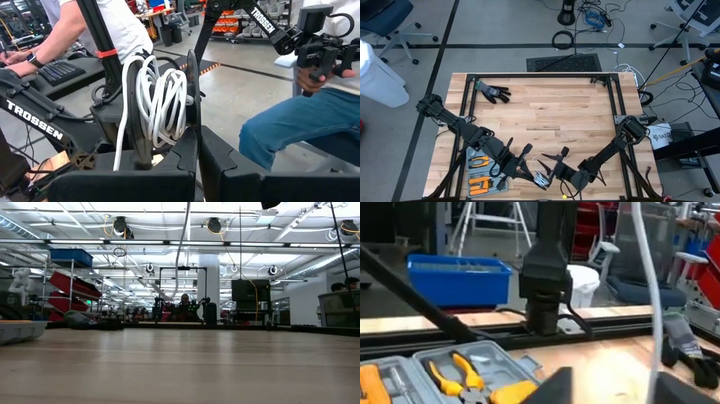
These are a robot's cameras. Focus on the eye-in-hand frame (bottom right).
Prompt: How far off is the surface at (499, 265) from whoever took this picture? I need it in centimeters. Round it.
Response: 214 centimeters

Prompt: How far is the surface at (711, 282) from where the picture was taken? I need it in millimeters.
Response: 2924 millimeters

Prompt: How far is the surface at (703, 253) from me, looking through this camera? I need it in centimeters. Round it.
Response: 304 centimeters

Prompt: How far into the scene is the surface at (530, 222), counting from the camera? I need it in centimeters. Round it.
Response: 487 centimeters

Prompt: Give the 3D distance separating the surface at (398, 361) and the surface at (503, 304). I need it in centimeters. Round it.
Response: 160 centimeters

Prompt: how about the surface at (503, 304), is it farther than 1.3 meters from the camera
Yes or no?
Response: yes

